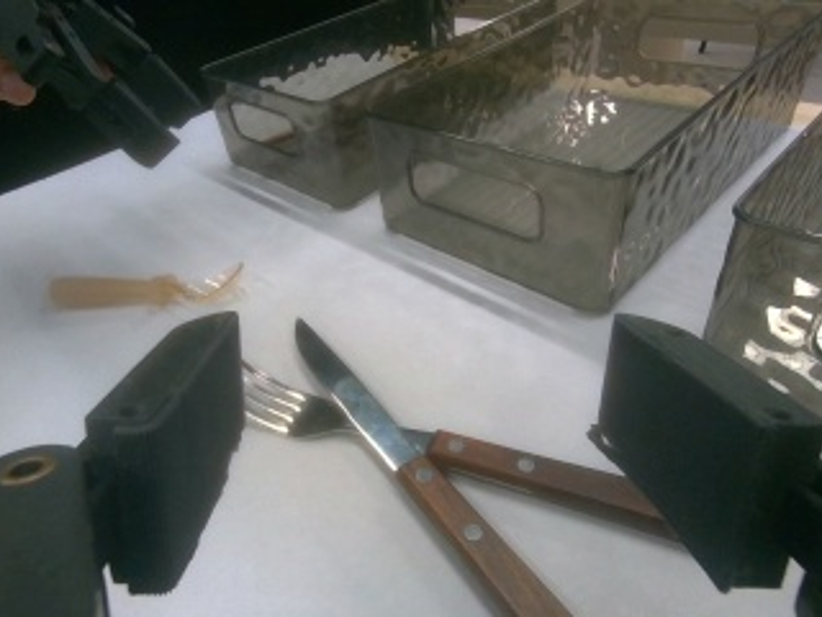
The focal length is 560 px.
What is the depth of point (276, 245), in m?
0.362
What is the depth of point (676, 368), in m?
0.081
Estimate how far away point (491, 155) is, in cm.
25.5
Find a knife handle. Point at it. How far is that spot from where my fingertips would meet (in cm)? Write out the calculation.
Where the fingertips would meet: pixel (415, 341), depth ≈ 11.2 cm
Knife handle: pixel (517, 590), depth ≈ 16.9 cm
Forward = object depth − fingertip depth = 16.9 − 11.2 = 5.7 cm
Right of the fingertips ≈ 3.5 cm
Down from the fingertips ≈ 7.9 cm
Straight-line distance = √(forward² + right² + down²) = √(5.7² + 3.5² + 7.9²) = 10.4 cm
